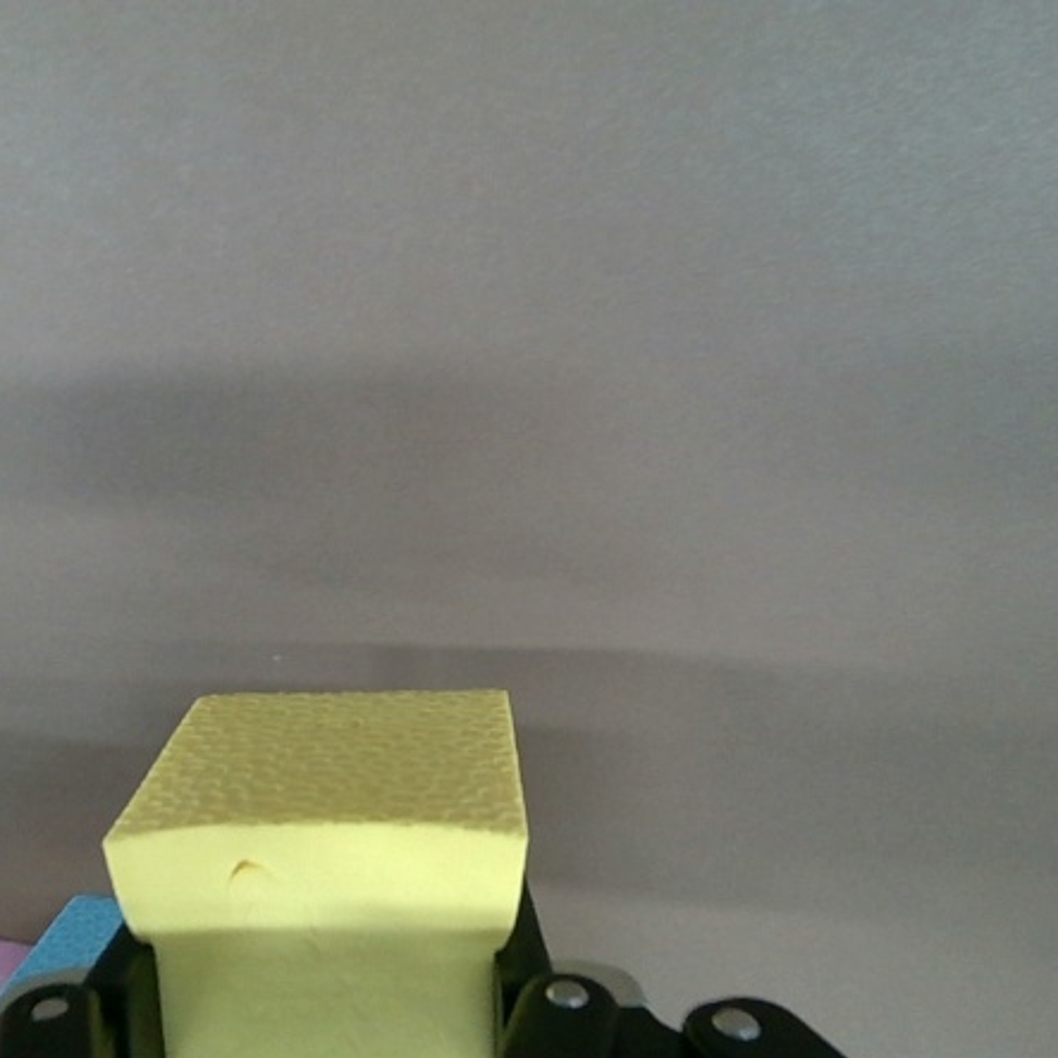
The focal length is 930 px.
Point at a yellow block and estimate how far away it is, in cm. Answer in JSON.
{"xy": [314, 858], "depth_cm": 12.6}
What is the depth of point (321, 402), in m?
0.211
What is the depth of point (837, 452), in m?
0.195
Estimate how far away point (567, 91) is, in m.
0.182
